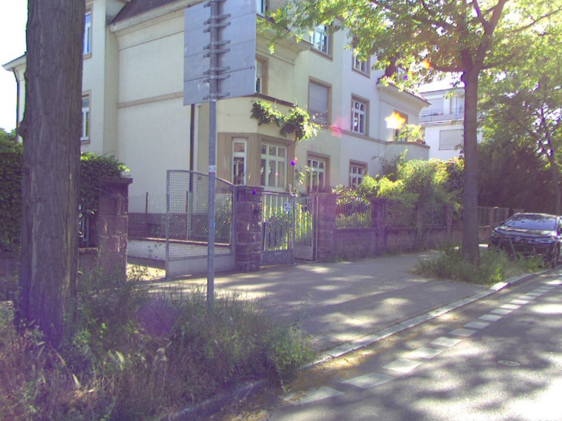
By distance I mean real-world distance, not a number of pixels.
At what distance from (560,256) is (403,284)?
882cm

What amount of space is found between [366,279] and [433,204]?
41.1 ft

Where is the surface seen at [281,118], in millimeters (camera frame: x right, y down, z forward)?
(-39, -3143, 18519)

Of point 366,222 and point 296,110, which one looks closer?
point 366,222

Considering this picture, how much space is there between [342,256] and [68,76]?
11446 mm

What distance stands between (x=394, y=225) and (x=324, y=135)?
7.61 metres

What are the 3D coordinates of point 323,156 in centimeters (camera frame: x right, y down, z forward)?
(187, -239, 2418)

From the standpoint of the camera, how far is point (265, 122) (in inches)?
711

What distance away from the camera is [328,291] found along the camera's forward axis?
29.9ft

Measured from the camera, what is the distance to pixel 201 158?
675 inches

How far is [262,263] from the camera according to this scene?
40.0ft

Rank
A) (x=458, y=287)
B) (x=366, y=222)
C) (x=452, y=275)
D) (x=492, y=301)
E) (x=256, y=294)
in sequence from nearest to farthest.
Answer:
(x=256, y=294), (x=492, y=301), (x=458, y=287), (x=452, y=275), (x=366, y=222)

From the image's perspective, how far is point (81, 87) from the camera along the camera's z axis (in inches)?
159

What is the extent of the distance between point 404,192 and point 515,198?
18.1m

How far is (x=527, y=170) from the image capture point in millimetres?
34097

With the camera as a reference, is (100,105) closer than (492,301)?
No

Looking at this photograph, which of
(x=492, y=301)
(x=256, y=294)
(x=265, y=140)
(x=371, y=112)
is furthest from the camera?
(x=371, y=112)

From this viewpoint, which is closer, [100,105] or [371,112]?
[100,105]

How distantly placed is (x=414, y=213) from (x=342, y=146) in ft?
22.7

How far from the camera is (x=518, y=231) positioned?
56.8 ft

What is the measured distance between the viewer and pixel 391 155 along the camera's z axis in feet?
96.6

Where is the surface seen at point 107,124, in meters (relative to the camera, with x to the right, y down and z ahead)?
(-6.61, -3.17, 18.96)

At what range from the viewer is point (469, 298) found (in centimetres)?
973
